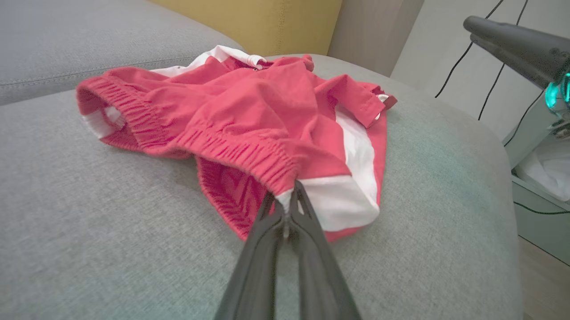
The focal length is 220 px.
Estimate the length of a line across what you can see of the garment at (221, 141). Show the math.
Physical size ≈ 23.9 cm
Endpoints: (92, 129), (386, 157)
Size in pixels = √((386 - 92)² + (157 - 129)²) = 295 px
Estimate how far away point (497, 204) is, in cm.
23.3
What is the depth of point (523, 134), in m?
0.687
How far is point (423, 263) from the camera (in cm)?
14.8
